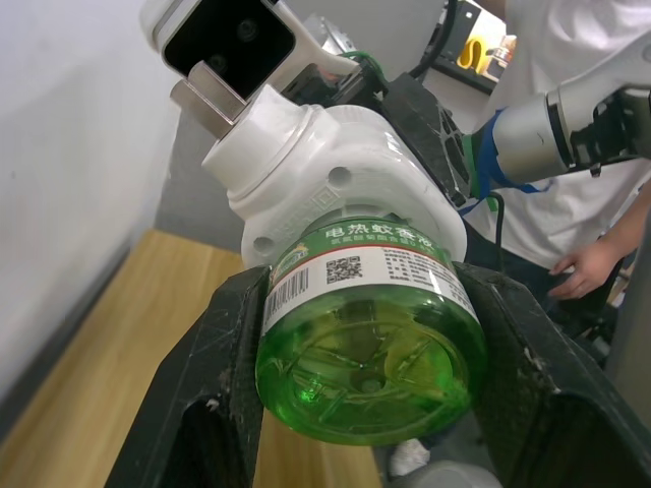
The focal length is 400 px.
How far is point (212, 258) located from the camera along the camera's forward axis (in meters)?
0.58

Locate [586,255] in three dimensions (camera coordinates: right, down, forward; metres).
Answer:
(0.557, 0.020, 0.833)

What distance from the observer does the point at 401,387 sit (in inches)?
2.96

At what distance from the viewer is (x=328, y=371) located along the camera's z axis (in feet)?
0.24

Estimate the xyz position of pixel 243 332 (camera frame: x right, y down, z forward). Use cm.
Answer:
(-1.3, 1.5, 6.9)

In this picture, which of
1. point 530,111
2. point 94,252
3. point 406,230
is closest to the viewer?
point 406,230

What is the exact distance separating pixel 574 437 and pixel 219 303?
6.1 centimetres

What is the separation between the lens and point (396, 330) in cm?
6.8

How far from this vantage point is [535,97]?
27.5cm

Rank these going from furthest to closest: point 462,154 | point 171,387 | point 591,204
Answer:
point 591,204 > point 462,154 > point 171,387

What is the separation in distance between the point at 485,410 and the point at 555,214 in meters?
0.95

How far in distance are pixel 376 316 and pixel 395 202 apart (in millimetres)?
41

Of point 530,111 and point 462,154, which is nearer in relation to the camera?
point 462,154

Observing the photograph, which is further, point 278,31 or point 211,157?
point 278,31

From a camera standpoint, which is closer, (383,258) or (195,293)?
(383,258)

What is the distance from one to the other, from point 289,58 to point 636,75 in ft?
0.71

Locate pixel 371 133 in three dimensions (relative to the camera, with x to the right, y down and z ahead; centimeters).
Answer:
(1.3, -2.8, 10.1)

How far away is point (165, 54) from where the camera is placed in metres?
0.14

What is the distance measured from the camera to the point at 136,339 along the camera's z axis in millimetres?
390

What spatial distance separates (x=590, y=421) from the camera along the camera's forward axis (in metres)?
0.06

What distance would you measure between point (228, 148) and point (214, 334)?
4.5 cm

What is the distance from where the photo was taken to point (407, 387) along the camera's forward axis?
7.5 cm

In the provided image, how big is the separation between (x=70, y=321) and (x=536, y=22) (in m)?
0.99
